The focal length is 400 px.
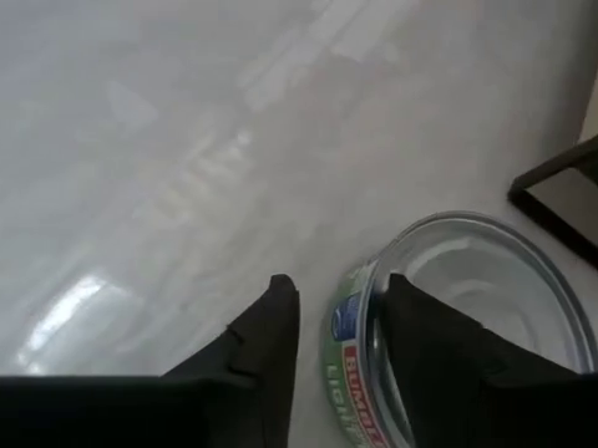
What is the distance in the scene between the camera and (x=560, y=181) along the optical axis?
16.9 centimetres

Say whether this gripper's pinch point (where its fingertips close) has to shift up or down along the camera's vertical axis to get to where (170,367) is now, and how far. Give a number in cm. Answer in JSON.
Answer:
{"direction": "down", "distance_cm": 2.2}

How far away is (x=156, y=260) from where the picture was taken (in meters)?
0.13

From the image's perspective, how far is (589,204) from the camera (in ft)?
0.55

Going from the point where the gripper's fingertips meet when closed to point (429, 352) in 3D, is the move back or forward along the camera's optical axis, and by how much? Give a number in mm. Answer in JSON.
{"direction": "back", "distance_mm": 35}

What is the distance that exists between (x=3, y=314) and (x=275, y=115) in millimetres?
111

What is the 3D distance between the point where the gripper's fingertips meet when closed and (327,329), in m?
0.03

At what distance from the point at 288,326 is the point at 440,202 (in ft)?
0.39

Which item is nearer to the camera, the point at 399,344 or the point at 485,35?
the point at 399,344

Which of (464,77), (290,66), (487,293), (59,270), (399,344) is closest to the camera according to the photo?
(399,344)

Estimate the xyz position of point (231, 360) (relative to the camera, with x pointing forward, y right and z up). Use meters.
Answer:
(0.063, -0.011, -0.021)

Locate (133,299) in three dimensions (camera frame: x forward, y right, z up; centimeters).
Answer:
(11.9, -4.9, -2.2)

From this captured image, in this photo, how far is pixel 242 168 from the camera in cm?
14.7

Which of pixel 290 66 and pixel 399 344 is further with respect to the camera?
pixel 290 66

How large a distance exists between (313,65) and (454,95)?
76mm

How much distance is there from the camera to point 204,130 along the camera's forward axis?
14.8 centimetres

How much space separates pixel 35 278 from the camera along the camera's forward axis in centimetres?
11.3

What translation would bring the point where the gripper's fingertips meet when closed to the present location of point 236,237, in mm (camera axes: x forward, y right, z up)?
(28, -32, 16)

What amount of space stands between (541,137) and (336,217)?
0.455 feet

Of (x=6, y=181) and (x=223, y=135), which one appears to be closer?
(x=6, y=181)

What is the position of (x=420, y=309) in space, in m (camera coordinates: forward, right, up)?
(0.083, 0.025, -0.018)

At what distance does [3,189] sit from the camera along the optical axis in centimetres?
11.8

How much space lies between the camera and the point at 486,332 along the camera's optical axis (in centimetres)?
7.1

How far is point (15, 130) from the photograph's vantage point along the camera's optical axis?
12.5 centimetres

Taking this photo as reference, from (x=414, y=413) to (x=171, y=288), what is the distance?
0.08 meters

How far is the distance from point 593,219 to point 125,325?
19.0 centimetres

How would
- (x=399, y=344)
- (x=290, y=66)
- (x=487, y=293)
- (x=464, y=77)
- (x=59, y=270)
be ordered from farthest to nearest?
(x=464, y=77)
(x=290, y=66)
(x=487, y=293)
(x=59, y=270)
(x=399, y=344)
